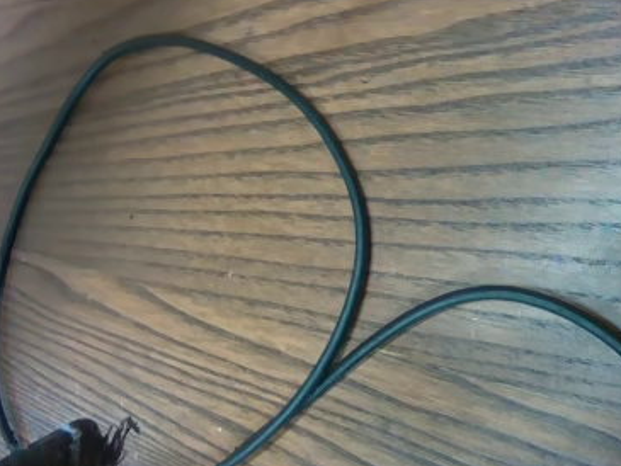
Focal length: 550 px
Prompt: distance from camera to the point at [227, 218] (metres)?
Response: approximately 0.209 m

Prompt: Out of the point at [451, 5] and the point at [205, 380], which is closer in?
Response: the point at [451, 5]

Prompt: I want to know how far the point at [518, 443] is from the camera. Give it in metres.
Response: approximately 0.139 m

